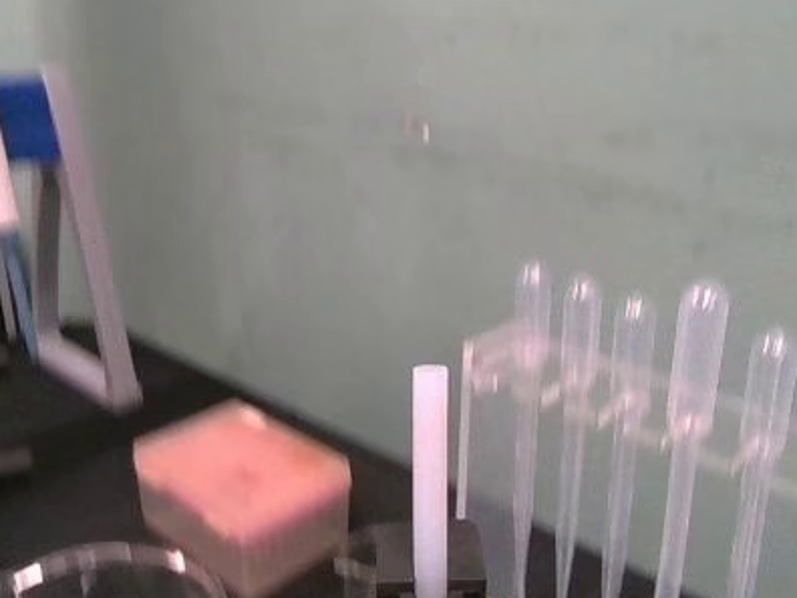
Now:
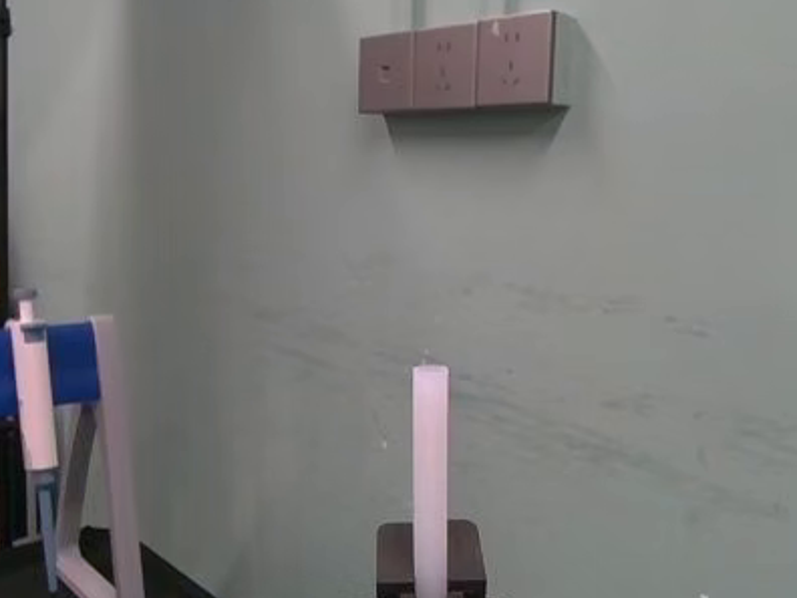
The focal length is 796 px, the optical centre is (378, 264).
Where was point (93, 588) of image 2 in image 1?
[78, 364]
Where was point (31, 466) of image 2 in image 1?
out of view
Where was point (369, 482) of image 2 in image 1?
[356, 261]
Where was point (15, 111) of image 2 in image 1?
out of view
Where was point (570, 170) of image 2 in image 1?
out of view
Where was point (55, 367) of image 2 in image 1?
[4, 117]
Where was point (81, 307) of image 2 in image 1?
hidden
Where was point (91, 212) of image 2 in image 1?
[33, 19]
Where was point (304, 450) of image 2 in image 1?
[286, 238]
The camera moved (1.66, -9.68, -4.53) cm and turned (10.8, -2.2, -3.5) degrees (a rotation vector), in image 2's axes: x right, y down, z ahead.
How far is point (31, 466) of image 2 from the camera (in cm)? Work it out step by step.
Match in image 1: out of view, so can't triangulate
Depth ≈ 62.9 cm
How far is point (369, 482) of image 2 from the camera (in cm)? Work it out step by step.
Match in image 1: (356, 261)
Lens distortion: small
With the camera's turn undone = (356, 261) rotated by (-10.8, 2.2, 3.5) degrees = (382, 412)
Disparity in y = 412 − 482 = -70 px
Pixels from centre = 412 − 264 = 148 px
Depth = (focal length × move down − pixels from centre × move ahead) / disparity = (796 × (-9.68) − 148 × (-4.53)) / (-70) = (-7705.28 − (-670.44)) / (-70) = -7034.84 / (-70) = 100.5 cm
